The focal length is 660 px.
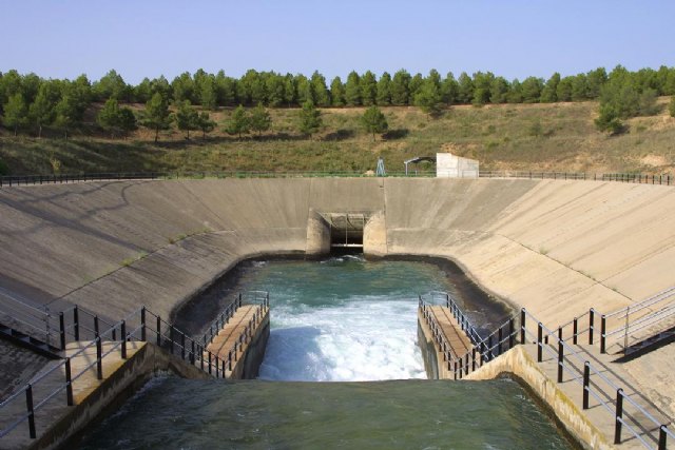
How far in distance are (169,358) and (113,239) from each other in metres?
23.5

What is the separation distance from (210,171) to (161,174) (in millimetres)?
11453

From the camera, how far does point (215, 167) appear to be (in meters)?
76.7

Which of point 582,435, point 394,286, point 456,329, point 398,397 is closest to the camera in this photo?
point 582,435

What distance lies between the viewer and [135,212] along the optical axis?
4541 centimetres

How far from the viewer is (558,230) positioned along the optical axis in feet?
129

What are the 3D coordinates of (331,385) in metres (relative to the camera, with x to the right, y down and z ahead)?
(-0.13, 3.59, 14.69)

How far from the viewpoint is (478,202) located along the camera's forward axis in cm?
5281

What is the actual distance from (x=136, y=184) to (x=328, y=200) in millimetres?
15870

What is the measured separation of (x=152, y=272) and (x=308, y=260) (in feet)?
54.1

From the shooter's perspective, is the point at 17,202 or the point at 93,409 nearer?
the point at 93,409

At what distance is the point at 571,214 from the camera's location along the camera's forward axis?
138 feet

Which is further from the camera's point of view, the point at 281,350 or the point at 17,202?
the point at 17,202

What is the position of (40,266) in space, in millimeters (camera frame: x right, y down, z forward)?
(-12468, 1727, 27531)

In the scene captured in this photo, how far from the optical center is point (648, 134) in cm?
7619

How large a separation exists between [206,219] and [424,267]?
17286 mm

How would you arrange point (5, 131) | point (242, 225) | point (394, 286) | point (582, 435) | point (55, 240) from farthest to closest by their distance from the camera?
point (5, 131), point (242, 225), point (394, 286), point (55, 240), point (582, 435)

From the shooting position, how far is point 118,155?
2881 inches

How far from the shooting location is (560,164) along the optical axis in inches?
2926

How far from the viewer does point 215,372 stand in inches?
775

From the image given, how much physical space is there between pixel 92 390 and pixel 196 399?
2.46 m

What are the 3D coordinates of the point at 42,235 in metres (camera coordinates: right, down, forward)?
(-14.23, 0.51, 31.66)

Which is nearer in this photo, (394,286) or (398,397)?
(398,397)
